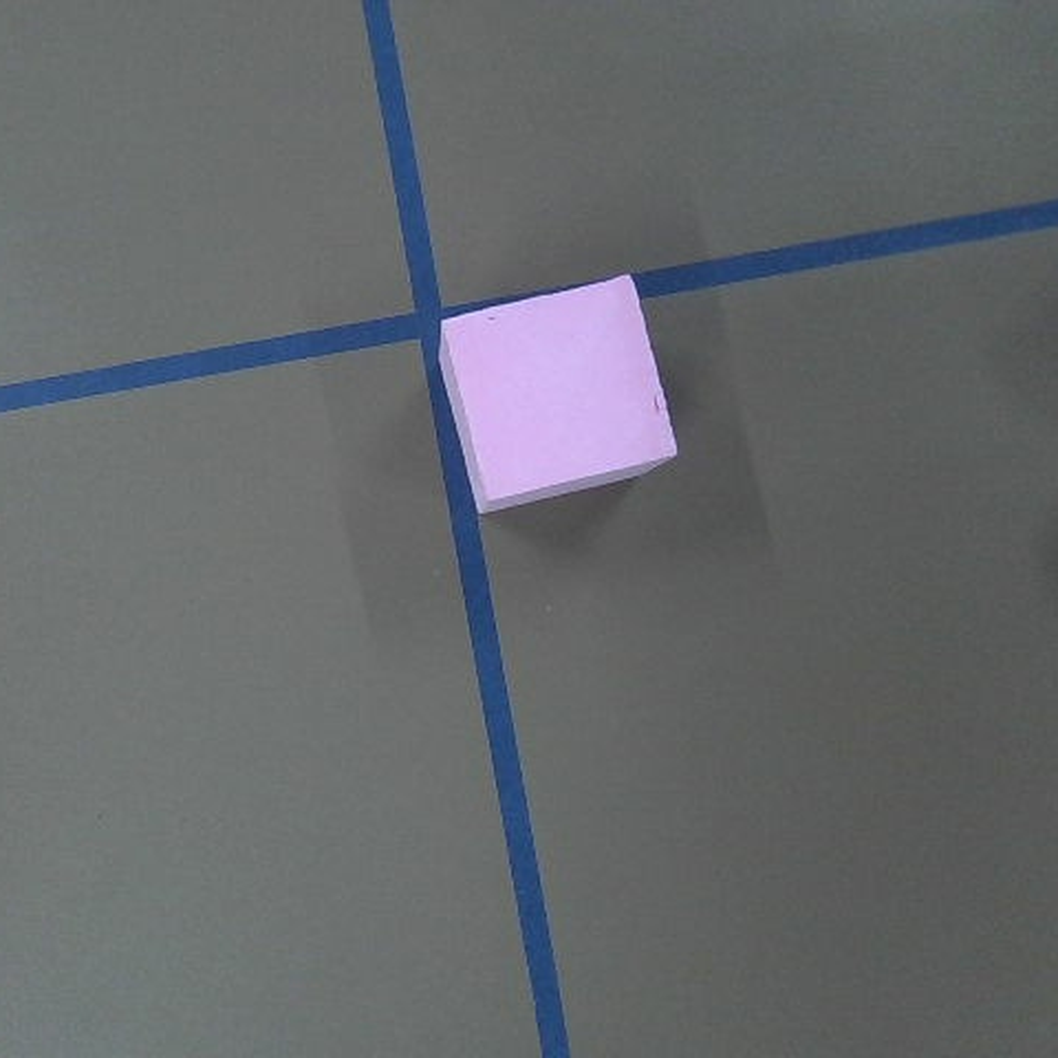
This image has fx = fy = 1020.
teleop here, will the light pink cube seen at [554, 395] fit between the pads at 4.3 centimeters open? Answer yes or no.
no

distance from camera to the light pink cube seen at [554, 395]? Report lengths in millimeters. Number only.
326

